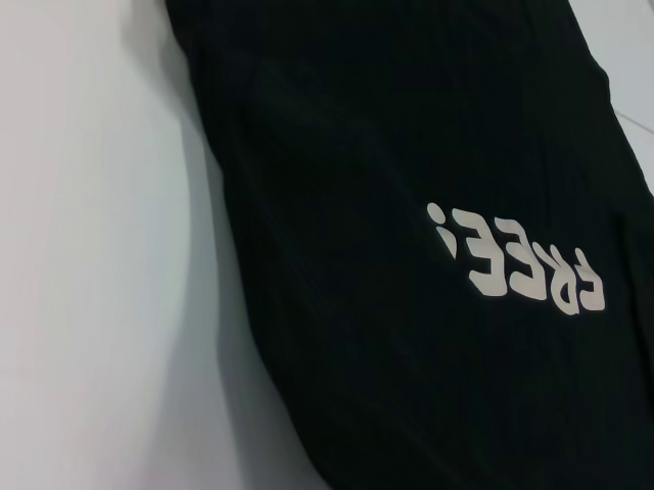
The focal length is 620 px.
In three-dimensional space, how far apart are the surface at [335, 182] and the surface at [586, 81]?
41.7 cm
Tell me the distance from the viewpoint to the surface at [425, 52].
40.8 cm
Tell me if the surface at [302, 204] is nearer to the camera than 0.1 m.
no
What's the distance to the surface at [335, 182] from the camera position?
26.9 cm
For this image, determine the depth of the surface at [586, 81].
58.5 cm
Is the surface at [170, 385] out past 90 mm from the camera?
yes
